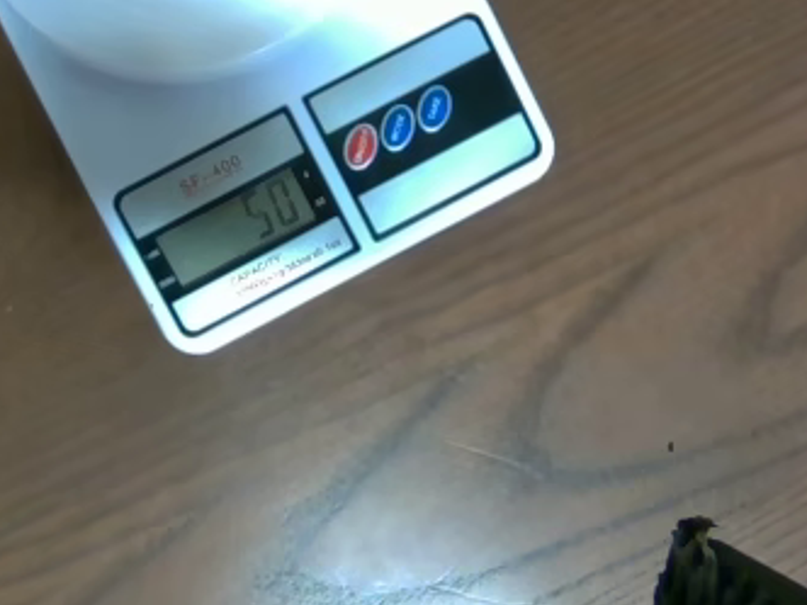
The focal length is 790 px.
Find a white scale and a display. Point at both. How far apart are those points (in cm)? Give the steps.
White scale: pixel (341, 129), depth ≈ 27.0 cm
Display: pixel (254, 219), depth ≈ 27.0 cm
Offset across the image ≈ 4.3 cm
Depth offset = 27.0 − 27.0 = 0.0 cm
Total distance = √(offset across the image² + depth offset²) = √(4.3² + 0.0²) = 4.3 cm
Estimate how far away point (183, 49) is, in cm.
25.4
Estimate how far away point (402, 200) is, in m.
0.27
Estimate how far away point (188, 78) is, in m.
0.26
